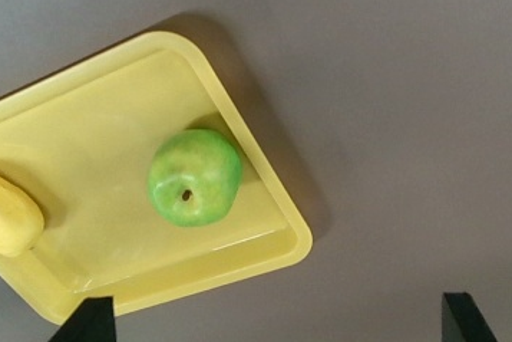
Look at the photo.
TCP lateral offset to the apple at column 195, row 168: Left: 0.083 m
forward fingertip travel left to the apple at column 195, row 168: 0.283 m
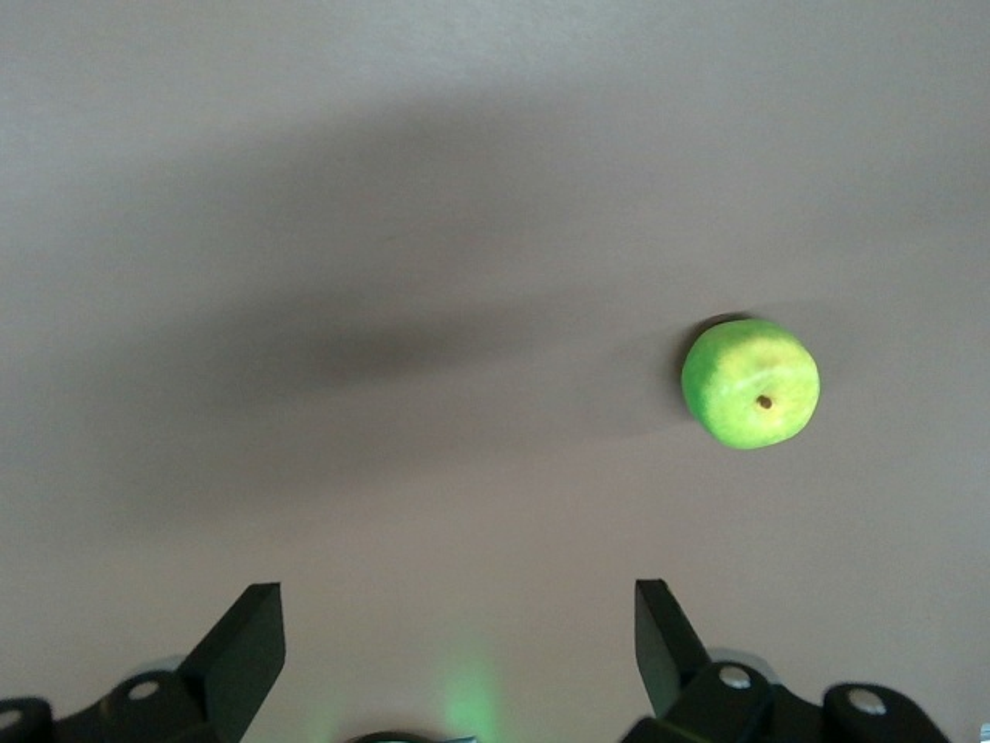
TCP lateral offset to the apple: Right: 0.164 m
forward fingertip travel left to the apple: 0.197 m
